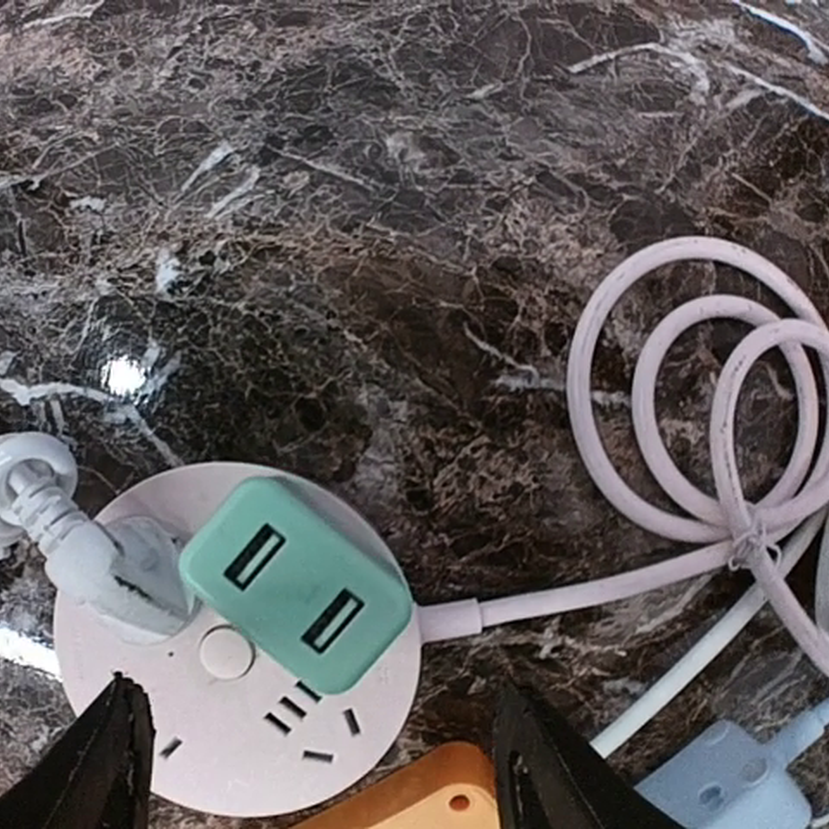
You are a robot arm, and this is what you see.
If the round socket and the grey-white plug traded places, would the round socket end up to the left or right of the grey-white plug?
left
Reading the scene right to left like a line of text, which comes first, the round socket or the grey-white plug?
the round socket
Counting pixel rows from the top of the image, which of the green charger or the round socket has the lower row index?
the green charger
